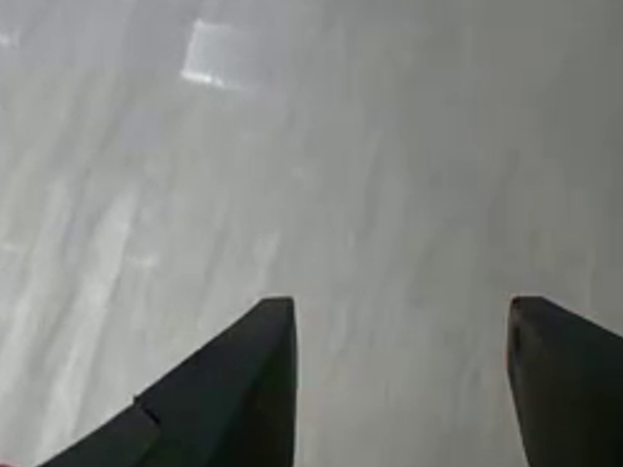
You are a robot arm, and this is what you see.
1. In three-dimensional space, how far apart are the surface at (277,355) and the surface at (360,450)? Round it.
8 inches.
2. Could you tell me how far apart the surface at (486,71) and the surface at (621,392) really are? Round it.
11 inches.
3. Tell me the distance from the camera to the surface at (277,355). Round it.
3 inches.
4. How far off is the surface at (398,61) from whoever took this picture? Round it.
13 inches.
